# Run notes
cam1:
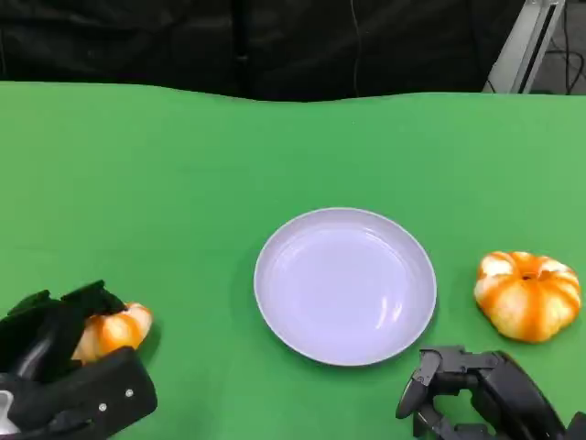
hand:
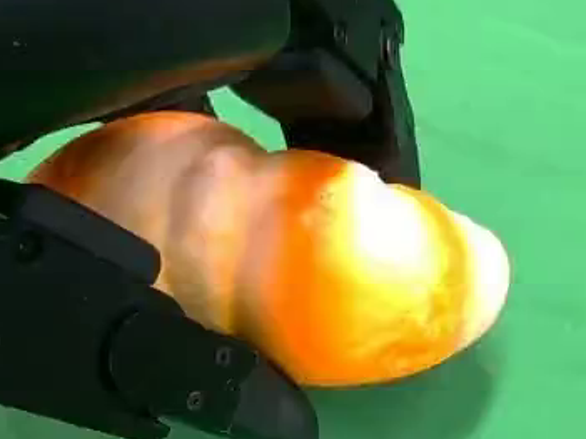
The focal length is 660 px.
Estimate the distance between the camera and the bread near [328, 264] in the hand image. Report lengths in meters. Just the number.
0.120
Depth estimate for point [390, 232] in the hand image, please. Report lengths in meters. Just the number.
0.126
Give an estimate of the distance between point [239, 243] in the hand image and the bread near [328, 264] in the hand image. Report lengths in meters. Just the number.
0.018
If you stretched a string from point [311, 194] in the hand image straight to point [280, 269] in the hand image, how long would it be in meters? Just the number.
0.016
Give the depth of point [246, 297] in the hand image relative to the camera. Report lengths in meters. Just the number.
0.125
